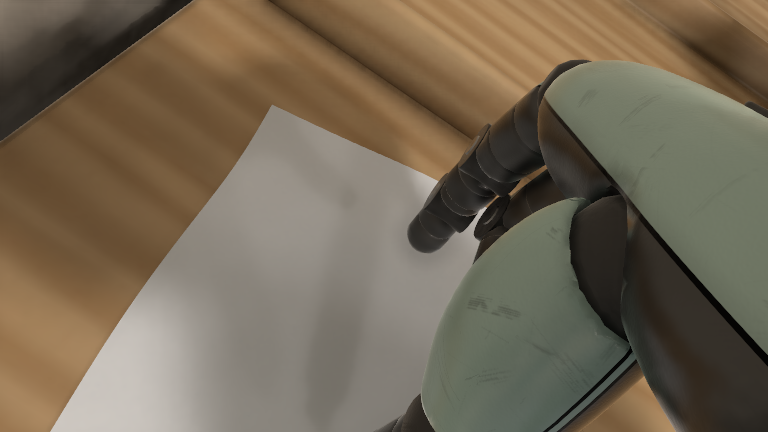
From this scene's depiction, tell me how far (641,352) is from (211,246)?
0.500 ft

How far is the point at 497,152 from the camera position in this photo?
0.16m

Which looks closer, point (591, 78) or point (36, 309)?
point (591, 78)

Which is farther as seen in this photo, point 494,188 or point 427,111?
point 427,111

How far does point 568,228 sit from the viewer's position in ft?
0.29

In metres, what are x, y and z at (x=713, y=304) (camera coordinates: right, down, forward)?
(0.034, 0.009, 0.065)

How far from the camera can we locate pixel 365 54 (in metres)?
0.27

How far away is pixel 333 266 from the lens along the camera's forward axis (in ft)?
0.70

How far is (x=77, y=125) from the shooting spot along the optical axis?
204 mm

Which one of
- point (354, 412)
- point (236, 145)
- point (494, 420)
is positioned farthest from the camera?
point (236, 145)

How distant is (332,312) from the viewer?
20.6 centimetres

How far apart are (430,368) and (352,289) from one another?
0.357ft

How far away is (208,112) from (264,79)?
0.101 ft

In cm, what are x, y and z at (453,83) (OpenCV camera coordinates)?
(2.9, -5.6, 26.3)

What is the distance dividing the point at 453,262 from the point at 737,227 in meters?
0.17

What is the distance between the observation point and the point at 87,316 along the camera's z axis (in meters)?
0.17

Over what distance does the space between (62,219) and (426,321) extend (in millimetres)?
121

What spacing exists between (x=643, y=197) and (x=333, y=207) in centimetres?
15.6

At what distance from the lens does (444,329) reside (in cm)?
10.2

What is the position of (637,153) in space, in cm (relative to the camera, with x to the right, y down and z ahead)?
(3.6, -0.9, 8.8)

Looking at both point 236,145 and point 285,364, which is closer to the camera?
point 285,364

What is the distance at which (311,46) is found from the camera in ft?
0.89

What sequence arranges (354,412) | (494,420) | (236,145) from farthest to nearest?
(236,145) > (354,412) > (494,420)
